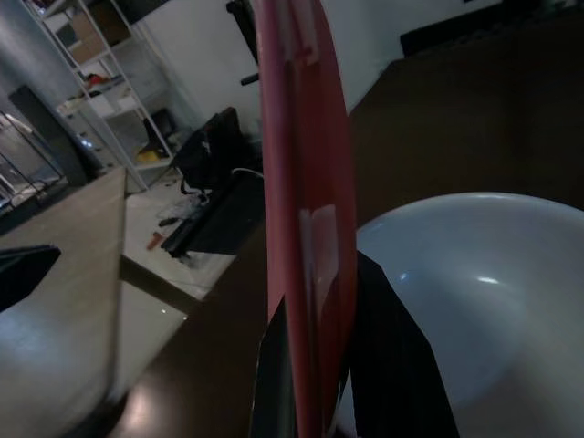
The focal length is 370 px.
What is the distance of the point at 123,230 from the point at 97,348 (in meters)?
0.257

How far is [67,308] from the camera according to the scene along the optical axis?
0.425 metres

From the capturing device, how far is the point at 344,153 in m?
0.085

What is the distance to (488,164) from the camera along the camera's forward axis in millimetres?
347

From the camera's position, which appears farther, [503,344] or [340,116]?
[503,344]

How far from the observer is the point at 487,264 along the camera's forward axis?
0.203 metres

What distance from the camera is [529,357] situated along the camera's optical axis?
0.171 meters

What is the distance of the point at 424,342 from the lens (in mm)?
70

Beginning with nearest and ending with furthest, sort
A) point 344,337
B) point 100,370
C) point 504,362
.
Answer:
1. point 344,337
2. point 504,362
3. point 100,370

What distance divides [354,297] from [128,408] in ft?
0.962

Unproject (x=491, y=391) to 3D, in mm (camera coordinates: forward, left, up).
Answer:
(169, -91, -81)

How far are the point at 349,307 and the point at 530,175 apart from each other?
0.296 meters

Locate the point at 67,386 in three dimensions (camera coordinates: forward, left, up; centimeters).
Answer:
(31.2, 19.1, -14.6)

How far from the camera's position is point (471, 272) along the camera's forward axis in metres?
0.207

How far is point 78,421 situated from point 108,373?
0.038m

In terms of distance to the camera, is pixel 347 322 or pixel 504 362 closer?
pixel 347 322

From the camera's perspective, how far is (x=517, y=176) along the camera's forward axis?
12.08 inches
